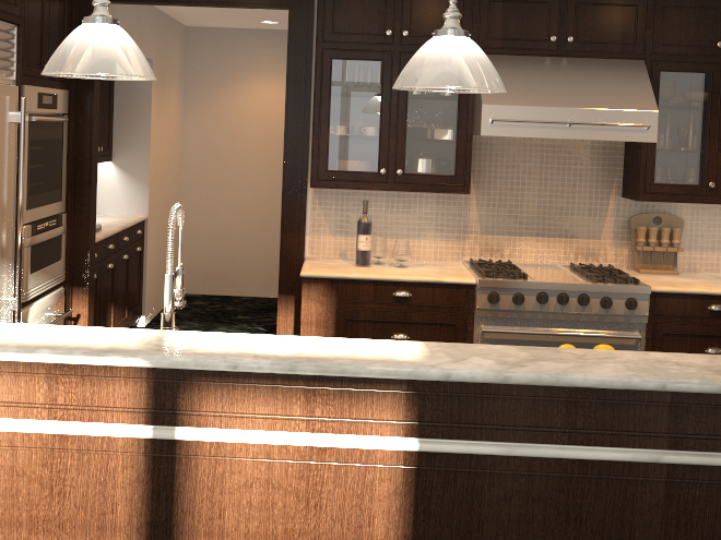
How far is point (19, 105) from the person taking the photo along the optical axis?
15.2 ft

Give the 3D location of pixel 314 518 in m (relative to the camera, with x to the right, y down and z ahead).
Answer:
(-0.12, 0.64, 2.57)

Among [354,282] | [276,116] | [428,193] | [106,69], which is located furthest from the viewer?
[276,116]

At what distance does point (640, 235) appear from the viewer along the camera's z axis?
5.68 m

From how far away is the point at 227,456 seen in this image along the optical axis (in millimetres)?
2529

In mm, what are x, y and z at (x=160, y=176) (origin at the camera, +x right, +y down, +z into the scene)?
(-1711, -799, 8128)

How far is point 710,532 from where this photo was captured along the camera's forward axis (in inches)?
102

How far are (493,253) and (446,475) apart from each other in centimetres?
336

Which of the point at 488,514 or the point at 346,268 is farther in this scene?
the point at 346,268

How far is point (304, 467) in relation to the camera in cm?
255

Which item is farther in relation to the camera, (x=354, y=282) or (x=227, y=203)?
(x=227, y=203)

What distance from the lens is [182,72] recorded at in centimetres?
896

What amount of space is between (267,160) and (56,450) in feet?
22.5

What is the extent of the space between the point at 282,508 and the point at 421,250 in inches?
132

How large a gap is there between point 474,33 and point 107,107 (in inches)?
133

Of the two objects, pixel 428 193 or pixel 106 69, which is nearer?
pixel 106 69

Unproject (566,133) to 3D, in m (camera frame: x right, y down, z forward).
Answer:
(1.09, -0.72, 5.11)

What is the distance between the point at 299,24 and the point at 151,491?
3647 mm

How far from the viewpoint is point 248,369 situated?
248 centimetres

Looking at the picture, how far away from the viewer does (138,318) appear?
7703mm

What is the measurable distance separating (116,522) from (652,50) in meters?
4.05

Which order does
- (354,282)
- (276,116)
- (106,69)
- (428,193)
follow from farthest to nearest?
(276,116)
(428,193)
(354,282)
(106,69)

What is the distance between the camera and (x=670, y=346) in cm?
529
